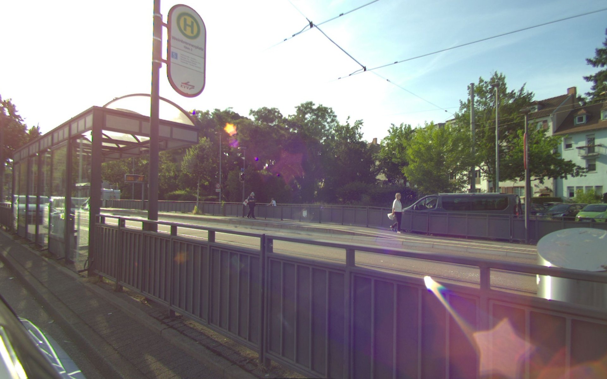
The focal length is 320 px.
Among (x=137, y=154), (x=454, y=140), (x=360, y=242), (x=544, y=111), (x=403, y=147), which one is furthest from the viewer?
(x=544, y=111)

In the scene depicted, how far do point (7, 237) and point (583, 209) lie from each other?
3018 cm

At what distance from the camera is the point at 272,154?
32.9 meters

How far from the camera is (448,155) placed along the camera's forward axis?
25.5 m

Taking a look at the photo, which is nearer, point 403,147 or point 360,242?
point 360,242

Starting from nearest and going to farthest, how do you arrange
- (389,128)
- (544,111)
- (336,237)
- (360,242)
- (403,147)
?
(360,242) → (336,237) → (403,147) → (389,128) → (544,111)

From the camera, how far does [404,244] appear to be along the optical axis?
10684 millimetres

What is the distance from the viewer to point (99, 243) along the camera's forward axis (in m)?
8.09

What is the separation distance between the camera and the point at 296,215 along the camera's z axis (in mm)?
17954

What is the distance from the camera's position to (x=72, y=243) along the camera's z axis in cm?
584

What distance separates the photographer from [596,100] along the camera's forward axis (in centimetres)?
4546

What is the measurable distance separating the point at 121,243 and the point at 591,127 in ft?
163

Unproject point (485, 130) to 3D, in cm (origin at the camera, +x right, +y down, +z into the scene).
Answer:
(2049, -614, 3467)

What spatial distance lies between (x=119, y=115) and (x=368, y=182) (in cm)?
2881

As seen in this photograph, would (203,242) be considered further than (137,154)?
Yes

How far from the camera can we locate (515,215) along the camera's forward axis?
1115cm

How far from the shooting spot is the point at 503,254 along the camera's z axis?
29.0 feet

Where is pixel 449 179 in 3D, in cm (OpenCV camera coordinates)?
(1093, -63, 2290)

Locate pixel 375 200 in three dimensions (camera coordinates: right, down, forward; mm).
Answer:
(6316, 978, 25841)

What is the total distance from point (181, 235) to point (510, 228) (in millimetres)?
12586

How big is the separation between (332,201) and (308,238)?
20367 millimetres

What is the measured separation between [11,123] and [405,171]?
2551 cm

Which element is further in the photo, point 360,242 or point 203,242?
point 360,242
